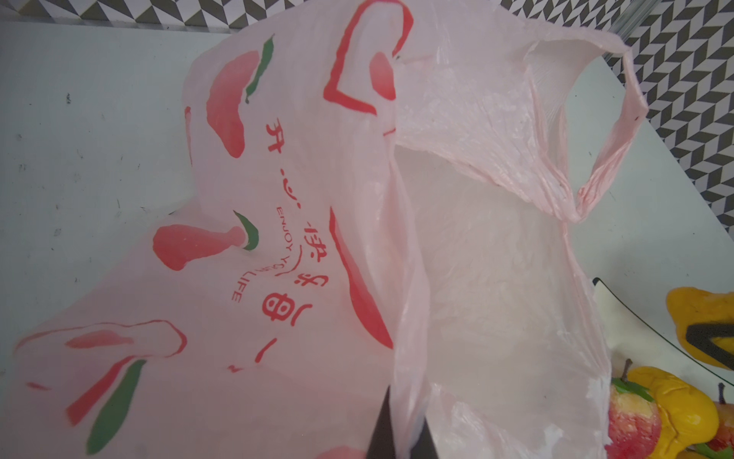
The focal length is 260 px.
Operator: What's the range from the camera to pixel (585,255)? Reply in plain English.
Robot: The distance from the camera to pixel (585,255) is 34.4 cm.
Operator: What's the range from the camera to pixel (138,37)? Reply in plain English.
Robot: The distance from the camera to pixel (138,37) is 30.6 cm.
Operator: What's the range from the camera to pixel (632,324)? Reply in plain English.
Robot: The distance from the camera to pixel (632,324) is 31.5 cm.
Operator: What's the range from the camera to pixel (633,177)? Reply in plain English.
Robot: The distance from the camera to pixel (633,177) is 44.4 cm.
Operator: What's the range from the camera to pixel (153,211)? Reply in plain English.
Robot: The distance from the camera to pixel (153,211) is 23.5 cm.
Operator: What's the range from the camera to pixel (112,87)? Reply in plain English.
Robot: The distance from the camera to pixel (112,87) is 27.6 cm.
